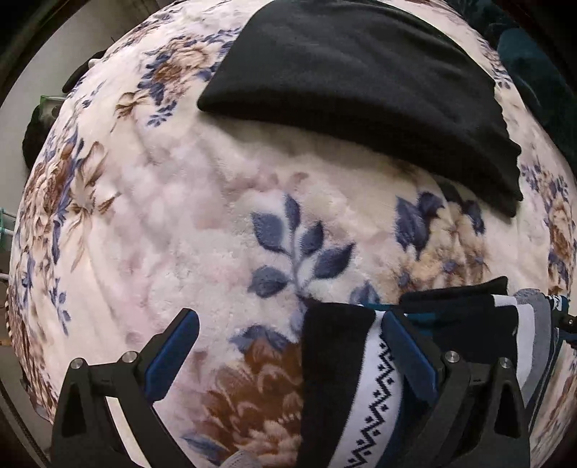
what is distance between the point at (152, 330) and the point at (394, 261)
[m] Roughly is fine.
0.18m.

In three-dimensional space, how far apart are the point at (221, 106) and the point at (357, 69)? [m] Roughly is fine.
0.12m.

Need depth of the point at (394, 261) from the camera. [m] Roughly is fine.
0.14m.

